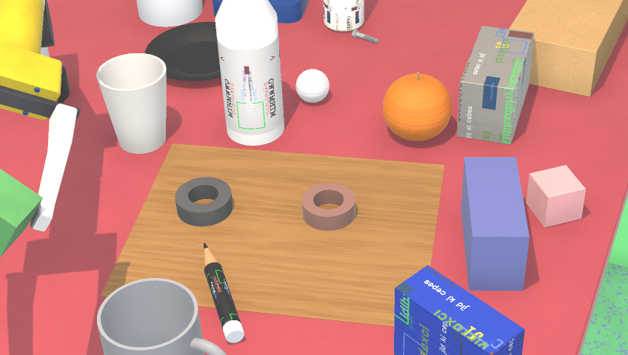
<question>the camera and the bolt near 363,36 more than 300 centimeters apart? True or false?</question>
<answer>false</answer>
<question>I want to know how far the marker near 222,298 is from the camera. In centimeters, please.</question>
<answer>101.7</answer>
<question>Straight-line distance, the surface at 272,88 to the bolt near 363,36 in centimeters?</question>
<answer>24.7</answer>
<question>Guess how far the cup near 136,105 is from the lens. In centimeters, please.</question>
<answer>118.1</answer>
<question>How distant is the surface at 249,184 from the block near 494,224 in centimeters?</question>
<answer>29.4</answer>
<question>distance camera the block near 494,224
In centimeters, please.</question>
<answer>100.9</answer>
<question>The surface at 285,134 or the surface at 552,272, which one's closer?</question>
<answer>surface at 552,272</answer>
